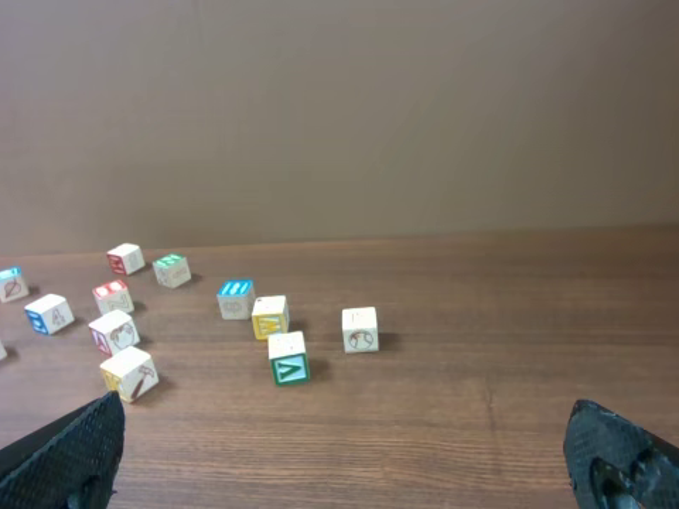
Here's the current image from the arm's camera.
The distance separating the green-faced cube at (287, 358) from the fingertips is 283 millimetres.
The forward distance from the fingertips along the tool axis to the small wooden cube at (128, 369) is 223 millimetres.
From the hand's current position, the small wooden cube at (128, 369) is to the left.
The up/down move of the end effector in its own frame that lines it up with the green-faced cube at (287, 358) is 159 millimetres down.
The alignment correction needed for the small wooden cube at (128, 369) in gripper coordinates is 177 millimetres to the left and 167 millimetres down.
